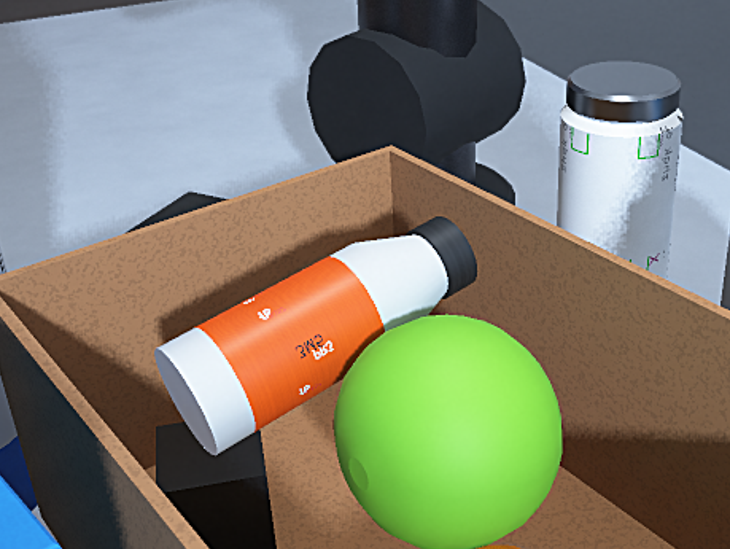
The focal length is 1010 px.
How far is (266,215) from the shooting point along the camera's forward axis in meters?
0.460

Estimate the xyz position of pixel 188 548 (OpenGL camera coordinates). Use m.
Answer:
(-0.046, -0.071, -0.269)

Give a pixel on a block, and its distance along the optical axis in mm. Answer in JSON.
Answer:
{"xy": [218, 492], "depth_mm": 404}

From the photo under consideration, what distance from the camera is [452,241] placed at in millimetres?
381

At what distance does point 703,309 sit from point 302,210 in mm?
195

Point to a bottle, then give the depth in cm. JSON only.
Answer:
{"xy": [307, 330], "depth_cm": 35.0}

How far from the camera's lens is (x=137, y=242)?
0.428 meters

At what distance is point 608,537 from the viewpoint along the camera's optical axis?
41.9 centimetres

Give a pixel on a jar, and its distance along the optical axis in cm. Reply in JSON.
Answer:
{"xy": [621, 159], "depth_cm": 50.7}

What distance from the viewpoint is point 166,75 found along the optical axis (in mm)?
976

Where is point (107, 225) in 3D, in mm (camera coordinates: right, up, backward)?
(-176, 34, -705)

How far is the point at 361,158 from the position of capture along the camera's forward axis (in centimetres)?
48.2

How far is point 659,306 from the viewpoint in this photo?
371 millimetres

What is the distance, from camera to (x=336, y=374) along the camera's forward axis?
360 millimetres
